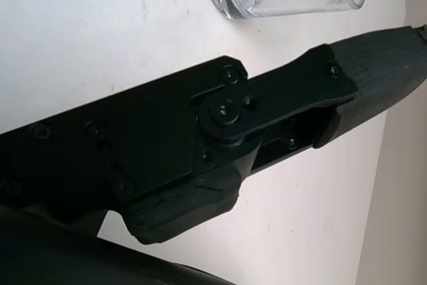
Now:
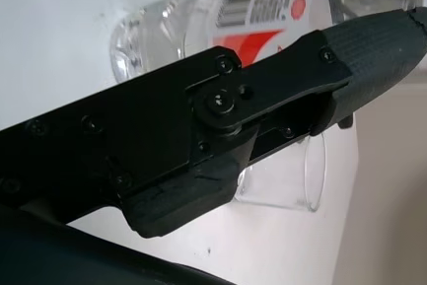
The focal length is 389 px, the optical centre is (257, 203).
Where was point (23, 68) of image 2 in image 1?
out of view
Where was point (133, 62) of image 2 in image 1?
out of view
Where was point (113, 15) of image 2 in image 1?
out of view
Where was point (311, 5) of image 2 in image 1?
out of view
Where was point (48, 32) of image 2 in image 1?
out of view
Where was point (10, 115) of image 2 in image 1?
out of view
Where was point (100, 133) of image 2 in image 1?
on the gripper
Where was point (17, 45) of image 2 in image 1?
out of view
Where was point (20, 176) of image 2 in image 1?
on the gripper
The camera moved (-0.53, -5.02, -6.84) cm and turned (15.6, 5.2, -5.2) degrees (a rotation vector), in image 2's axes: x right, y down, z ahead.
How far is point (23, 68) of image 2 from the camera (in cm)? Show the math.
In image 1: out of view, so can't triangulate
Estimated depth: about 16.4 cm
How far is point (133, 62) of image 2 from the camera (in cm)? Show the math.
In image 1: out of view, so can't triangulate
Estimated depth: about 21.1 cm
